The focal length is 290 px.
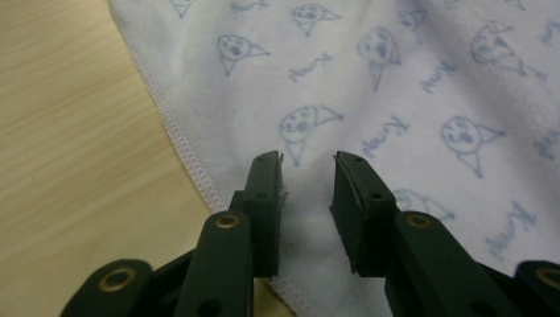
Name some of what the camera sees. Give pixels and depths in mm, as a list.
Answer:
- hem (188,159): 107 mm

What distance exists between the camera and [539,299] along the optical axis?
0.054m

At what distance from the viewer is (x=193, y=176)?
0.350ft

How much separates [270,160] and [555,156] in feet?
0.446

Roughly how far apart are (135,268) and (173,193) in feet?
0.190

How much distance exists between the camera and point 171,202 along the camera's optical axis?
114 millimetres

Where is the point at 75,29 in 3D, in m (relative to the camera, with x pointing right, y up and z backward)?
(-0.116, 0.073, -0.161)

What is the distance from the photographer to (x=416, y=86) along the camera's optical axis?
16.0 cm

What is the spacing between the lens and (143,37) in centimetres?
15.7

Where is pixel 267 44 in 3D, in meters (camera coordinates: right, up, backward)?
(-0.007, 0.066, -0.164)

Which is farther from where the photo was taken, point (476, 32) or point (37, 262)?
point (476, 32)

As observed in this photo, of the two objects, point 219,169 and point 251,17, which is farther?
point 251,17

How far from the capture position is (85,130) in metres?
0.129

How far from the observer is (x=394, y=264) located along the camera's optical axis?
0.241ft

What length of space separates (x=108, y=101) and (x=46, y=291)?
0.275 feet

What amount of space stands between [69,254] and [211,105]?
0.079m

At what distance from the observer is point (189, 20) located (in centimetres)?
16.5
